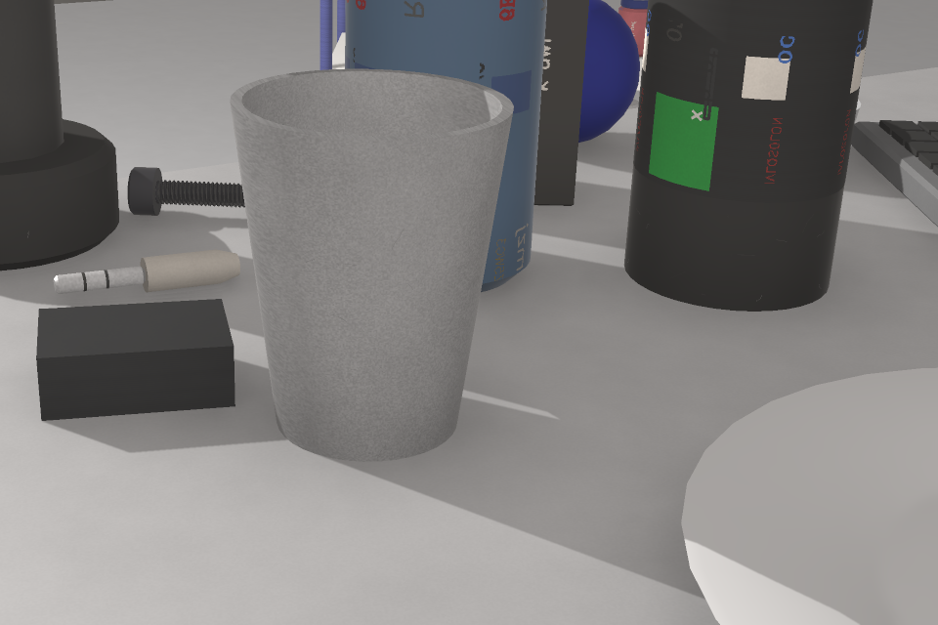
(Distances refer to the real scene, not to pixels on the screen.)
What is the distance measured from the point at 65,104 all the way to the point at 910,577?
3.50m

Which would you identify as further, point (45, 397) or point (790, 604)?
point (45, 397)

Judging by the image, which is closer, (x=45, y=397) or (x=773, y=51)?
(x=45, y=397)

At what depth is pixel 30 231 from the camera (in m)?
0.49

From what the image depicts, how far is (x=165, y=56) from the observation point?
13.597 feet

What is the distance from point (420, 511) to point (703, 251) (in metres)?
0.17

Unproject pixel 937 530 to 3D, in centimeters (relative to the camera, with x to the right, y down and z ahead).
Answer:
(11.7, 5.5, 35.0)

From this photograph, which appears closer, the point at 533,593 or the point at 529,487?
the point at 533,593

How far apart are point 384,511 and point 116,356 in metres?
0.09

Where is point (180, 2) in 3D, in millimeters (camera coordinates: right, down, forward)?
(-1016, -1092, 4931)

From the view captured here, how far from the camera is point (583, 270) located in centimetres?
52.2

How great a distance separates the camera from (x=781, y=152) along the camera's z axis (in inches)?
18.47

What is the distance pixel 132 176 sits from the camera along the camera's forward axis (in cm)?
54.7

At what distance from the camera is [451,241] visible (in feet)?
1.17

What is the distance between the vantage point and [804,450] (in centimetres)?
37.0

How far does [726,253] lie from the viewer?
48.4 cm

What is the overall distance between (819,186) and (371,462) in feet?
0.65
